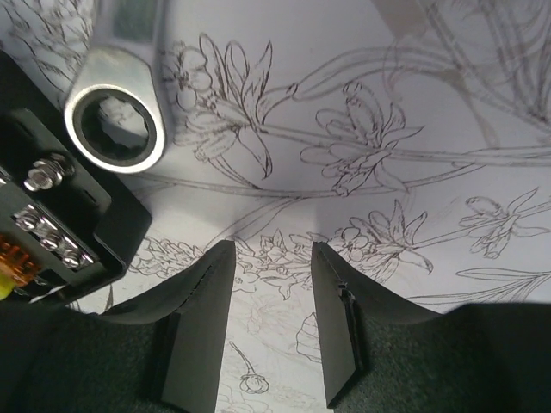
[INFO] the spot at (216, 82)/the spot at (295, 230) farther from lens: the spot at (295, 230)
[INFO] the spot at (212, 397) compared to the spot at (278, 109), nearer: the spot at (212, 397)
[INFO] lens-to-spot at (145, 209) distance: 14.6 cm
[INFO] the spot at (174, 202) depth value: 14.6 cm
